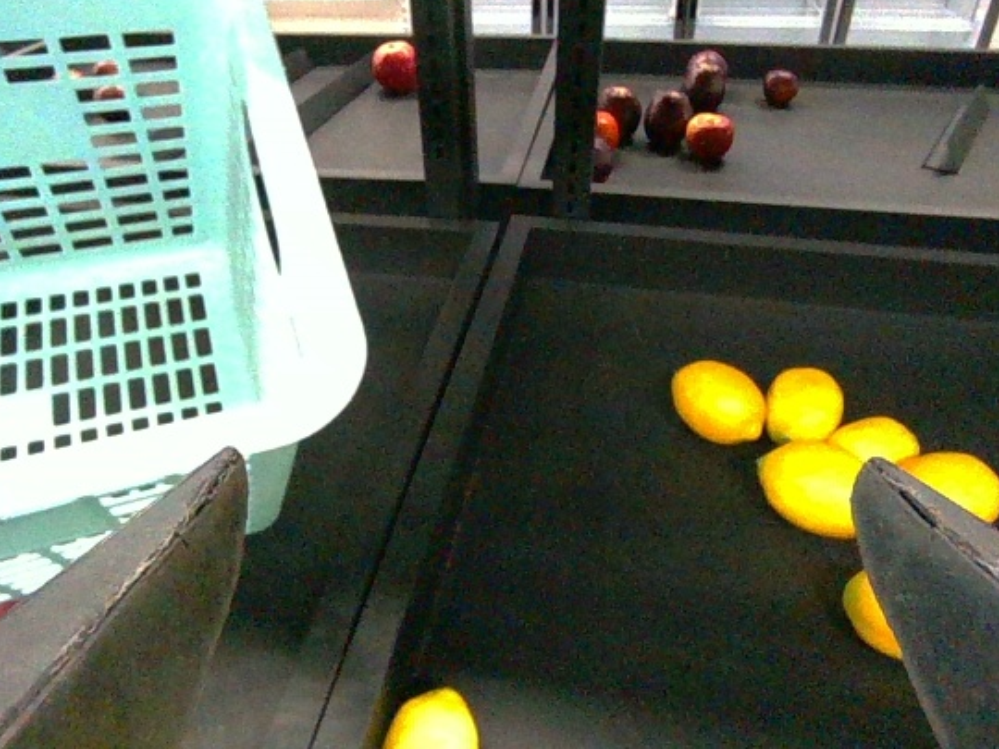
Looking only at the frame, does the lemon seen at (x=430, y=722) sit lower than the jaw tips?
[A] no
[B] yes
B
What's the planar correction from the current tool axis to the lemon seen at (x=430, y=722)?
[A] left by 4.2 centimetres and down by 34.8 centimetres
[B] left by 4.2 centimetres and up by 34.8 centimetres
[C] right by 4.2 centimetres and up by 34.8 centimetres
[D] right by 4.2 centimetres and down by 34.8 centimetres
A
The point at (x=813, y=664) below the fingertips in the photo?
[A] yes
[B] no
A
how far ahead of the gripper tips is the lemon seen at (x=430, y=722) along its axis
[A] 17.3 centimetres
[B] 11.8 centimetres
A
